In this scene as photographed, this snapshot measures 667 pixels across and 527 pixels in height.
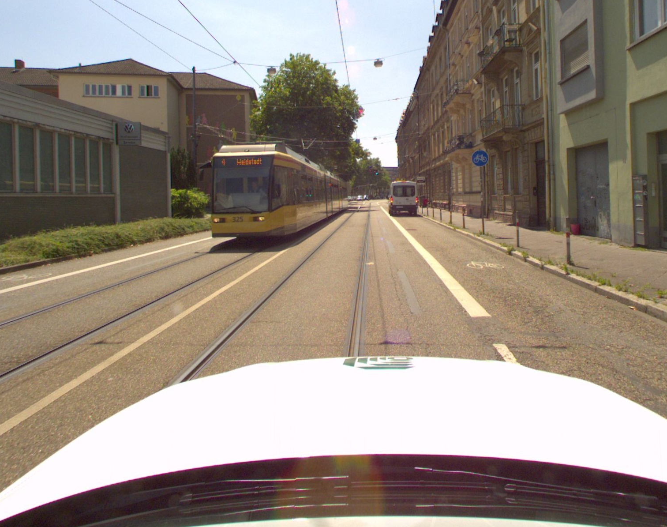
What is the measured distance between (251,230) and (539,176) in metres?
11.4

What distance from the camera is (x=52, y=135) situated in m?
19.0

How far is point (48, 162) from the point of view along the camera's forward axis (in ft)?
62.1

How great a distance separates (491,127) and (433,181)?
21.8m

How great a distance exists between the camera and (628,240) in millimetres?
10227

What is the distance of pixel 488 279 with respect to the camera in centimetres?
768

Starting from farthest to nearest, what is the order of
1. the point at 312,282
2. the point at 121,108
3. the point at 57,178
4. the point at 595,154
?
1. the point at 121,108
2. the point at 57,178
3. the point at 595,154
4. the point at 312,282

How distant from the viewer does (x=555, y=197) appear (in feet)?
46.6

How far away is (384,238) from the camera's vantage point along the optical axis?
15361mm

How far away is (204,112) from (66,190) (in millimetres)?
31374

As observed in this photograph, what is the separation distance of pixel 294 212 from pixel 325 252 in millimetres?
3529

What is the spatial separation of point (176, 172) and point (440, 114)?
22.9 metres

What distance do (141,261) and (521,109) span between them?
15119 mm

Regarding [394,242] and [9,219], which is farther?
[9,219]

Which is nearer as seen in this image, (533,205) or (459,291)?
(459,291)

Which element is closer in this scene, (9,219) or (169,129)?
(9,219)

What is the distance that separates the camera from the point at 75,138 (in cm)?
2041

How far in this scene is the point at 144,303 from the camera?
6.89 meters

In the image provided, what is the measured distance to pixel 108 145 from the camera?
2291 centimetres

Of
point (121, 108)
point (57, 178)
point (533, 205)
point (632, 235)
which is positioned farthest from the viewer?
point (121, 108)

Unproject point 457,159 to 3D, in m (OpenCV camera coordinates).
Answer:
(8.37, -6.83, 27.19)

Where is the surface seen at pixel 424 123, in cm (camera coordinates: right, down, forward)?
(1018, -1524, 4486)

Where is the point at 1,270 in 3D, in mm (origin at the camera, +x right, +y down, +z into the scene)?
(-7282, 71, 10382)
